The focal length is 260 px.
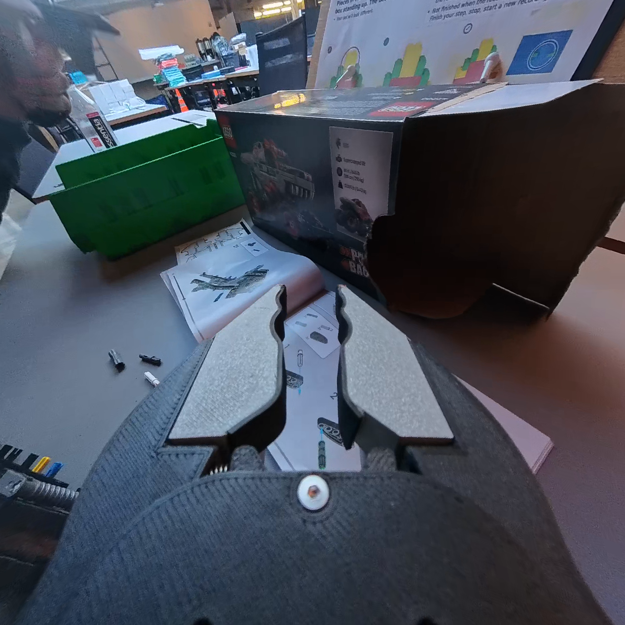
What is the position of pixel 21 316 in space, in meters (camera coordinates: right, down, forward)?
(-0.363, 0.005, 0.328)

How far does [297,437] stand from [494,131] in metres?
0.24

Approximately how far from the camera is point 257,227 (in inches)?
15.41

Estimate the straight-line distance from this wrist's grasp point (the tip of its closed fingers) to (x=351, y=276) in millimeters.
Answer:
112

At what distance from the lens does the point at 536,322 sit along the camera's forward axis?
0.20 metres

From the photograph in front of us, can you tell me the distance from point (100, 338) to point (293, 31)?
1691 millimetres

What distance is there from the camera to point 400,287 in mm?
249

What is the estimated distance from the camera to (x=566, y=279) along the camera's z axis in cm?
18.2

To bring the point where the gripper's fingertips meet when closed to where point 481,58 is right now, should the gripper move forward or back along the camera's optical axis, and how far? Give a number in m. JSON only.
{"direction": "forward", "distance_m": 0.067}

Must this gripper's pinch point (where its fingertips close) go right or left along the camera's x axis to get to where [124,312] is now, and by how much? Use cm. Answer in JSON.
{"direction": "left", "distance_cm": 21.5}

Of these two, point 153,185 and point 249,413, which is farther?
point 153,185

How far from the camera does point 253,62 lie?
2986mm

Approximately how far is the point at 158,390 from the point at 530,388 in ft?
0.69

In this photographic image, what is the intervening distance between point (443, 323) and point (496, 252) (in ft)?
0.25

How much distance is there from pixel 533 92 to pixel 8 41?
1.604 feet

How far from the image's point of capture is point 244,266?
1.009 ft

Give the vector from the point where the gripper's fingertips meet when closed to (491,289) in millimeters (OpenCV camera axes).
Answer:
(160, -6, 80)

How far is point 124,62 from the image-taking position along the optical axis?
4839 millimetres

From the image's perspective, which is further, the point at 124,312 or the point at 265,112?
the point at 124,312

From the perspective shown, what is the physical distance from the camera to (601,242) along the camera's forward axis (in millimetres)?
251

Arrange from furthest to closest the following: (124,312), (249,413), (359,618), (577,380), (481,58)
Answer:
1. (124,312)
2. (481,58)
3. (577,380)
4. (249,413)
5. (359,618)

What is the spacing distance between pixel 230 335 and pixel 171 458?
0.04 meters

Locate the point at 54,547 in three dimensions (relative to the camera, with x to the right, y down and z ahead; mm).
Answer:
(-114, 103, 116)

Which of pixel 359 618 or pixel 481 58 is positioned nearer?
pixel 359 618

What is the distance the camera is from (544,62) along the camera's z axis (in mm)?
194

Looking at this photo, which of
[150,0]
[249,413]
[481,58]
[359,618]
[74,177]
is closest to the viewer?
[359,618]

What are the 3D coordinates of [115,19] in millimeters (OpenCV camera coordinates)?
(-3284, -4879, 4369)
